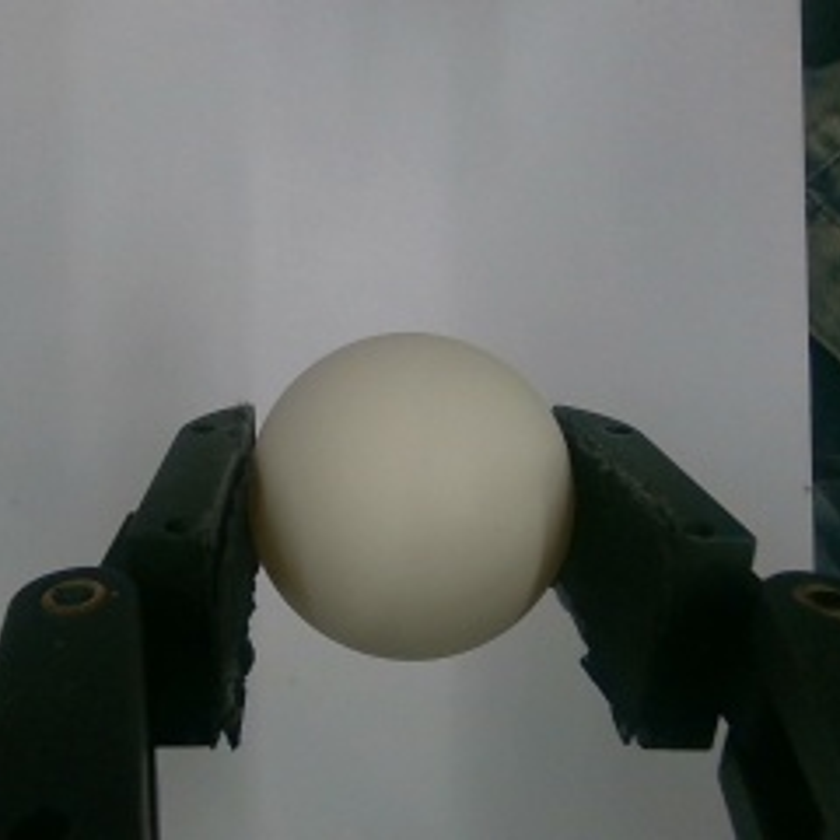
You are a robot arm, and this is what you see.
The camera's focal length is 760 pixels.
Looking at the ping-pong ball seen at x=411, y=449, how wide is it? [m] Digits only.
0.035
